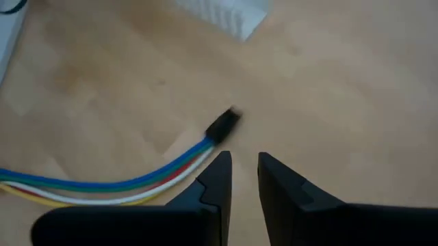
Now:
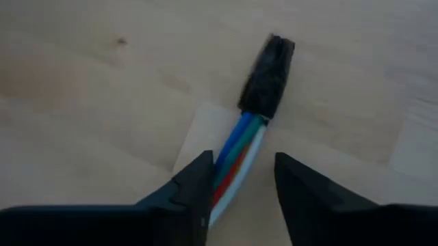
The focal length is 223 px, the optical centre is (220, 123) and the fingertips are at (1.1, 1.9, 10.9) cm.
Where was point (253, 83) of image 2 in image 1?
[216, 124]
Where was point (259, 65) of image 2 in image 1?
[219, 118]
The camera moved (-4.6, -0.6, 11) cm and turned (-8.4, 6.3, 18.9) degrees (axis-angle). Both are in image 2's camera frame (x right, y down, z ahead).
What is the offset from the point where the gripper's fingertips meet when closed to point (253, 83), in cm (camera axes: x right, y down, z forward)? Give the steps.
Match in image 1: (216, 124)
Lens distortion: small
With the camera's turn undone = (216, 124) rotated by (8.4, -6.3, -18.9) degrees = (187, 97)
Parallax in x = 187 − 253 = -66 px
Pixels from centre = 187 − 220 = -33 px
Depth = (focal length × move right − pixels from centre × move ahead) ÷ parallax = (223 × (-4.6) − (-33) × 11) ÷ (-66) = (-1025.8 − (-363)) ÷ (-66) = -662.8 ÷ (-66) = 10.0 cm
Right of the camera = (x − centre x) × depth ÷ focal length = (253 − 220) × 10.0 ÷ 223 = 1.5 cm
Down from the camera = (y − centre y) × depth ÷ focal length = (83 − 123) × 10.0 ÷ 223 = -1.8 cm
From the fingertips = (right, down, depth) − fingertips = (1.5, -1.8, 10.0) − (1.1, 1.9, 10.9) = (0.4, -3.7, -0.9) cm
Between the fingers? no
